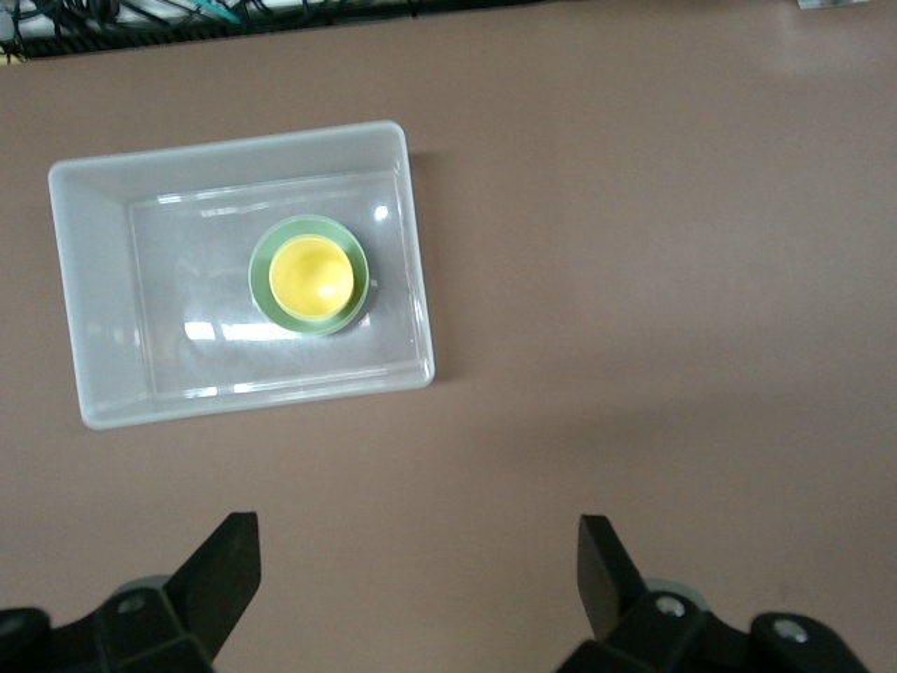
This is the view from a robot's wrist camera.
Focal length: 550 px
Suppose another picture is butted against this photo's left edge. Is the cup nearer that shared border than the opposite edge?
yes
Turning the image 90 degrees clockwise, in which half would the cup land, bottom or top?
top
